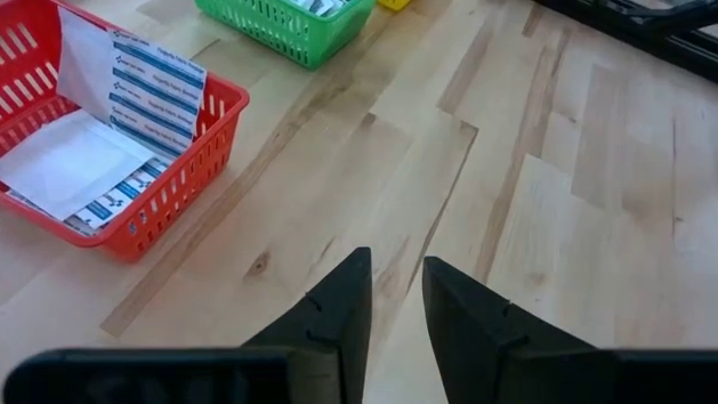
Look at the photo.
Depth-wise, the surface at (567,25) or the surface at (559,258): which comes first? Reply in plain English.
The surface at (559,258) is in front.
Depth-wise, the surface at (406,248) or the surface at (288,332): which comes first? Reply in plain English.
The surface at (288,332) is in front.
Depth-wise, the surface at (113,258) or the surface at (646,336): which comes first? Reply in plain English.
The surface at (113,258) is in front.
What's the depth of the surface at (377,180) in this frame? Reply in plain English.
About 0.263 m from the camera.
